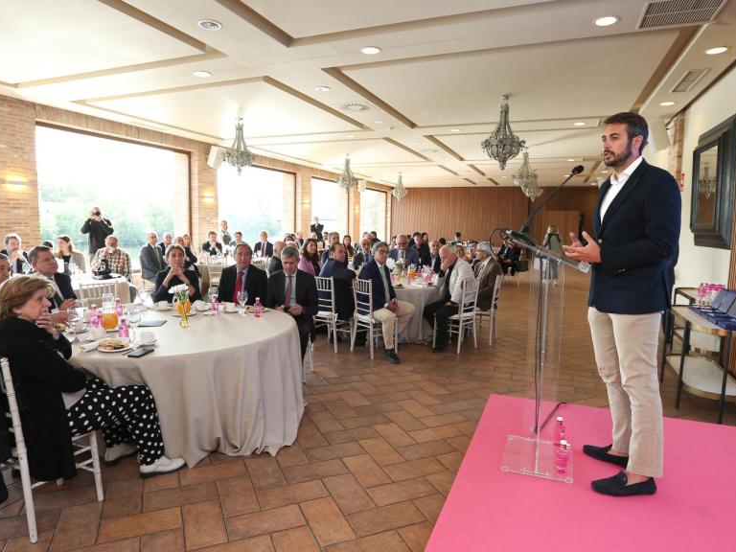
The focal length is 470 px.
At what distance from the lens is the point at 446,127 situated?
27.5 feet

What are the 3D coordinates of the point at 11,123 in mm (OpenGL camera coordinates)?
(-5237, 2246, -6842)

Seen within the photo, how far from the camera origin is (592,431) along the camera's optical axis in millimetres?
2894

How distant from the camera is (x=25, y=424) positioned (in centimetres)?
221

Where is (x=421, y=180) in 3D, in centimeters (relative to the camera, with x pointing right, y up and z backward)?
(203, 367, -1825)

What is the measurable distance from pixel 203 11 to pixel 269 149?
7.66 metres

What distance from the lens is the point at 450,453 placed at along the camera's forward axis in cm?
302

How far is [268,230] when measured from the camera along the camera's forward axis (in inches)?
549

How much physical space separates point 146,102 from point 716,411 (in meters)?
7.71

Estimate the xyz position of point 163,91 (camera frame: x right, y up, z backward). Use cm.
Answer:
(-277, 249, -633)

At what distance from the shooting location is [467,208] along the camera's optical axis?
21.2 metres

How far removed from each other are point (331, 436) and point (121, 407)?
1349 mm

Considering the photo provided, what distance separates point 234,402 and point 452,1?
3.26 m

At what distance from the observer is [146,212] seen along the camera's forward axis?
32.4 ft

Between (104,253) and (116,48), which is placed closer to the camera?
(116,48)

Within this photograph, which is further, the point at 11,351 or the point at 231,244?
the point at 231,244

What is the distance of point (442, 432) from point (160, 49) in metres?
4.45

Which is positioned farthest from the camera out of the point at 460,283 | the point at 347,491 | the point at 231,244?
the point at 231,244

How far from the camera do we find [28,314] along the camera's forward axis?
225 cm

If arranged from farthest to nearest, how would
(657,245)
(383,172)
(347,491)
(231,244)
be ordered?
(383,172), (231,244), (347,491), (657,245)

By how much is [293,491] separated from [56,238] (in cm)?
770

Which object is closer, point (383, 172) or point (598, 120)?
point (598, 120)

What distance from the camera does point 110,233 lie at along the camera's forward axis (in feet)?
27.1
